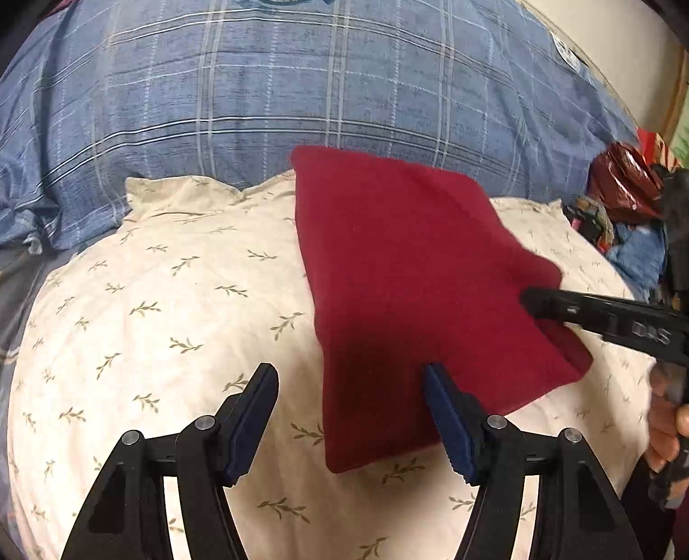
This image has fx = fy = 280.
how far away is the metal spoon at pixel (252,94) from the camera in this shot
metal spoon not found
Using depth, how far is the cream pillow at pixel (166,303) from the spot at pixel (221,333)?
0.055m
